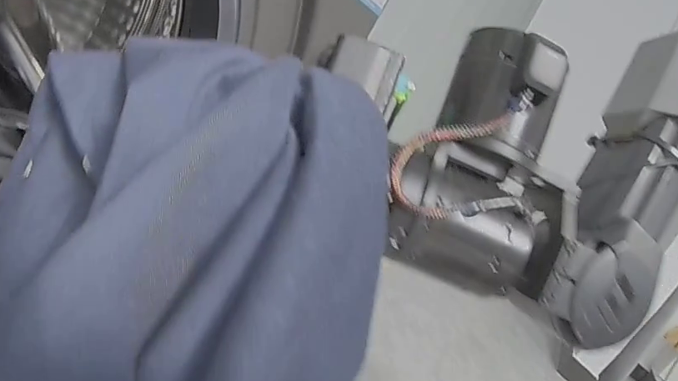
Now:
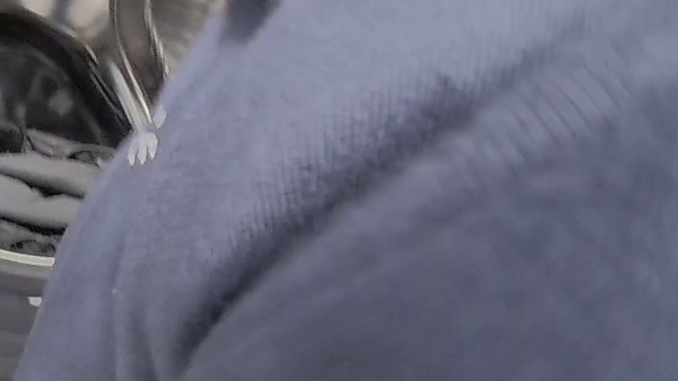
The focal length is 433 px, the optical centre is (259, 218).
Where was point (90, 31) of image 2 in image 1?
out of view
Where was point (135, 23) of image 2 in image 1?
out of view
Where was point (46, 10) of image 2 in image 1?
out of view
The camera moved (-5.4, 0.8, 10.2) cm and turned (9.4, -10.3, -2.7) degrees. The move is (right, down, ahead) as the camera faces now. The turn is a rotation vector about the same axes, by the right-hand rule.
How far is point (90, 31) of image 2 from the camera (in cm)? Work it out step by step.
In image 1: out of view, so can't triangulate
Depth by eye ≈ 38.3 cm
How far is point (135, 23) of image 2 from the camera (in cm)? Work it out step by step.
In image 1: out of view, so can't triangulate
Depth by eye ≈ 39.9 cm
